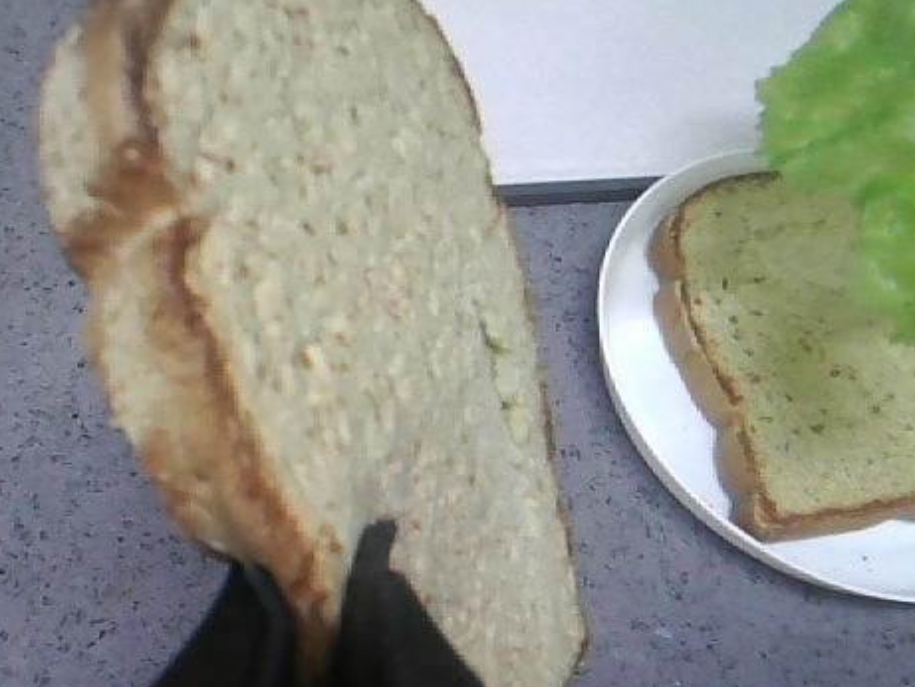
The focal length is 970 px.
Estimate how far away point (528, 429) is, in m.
0.174
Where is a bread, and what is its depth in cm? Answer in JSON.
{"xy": [834, 417], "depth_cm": 32.5}
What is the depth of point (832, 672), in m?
0.307
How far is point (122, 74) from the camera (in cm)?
10.3
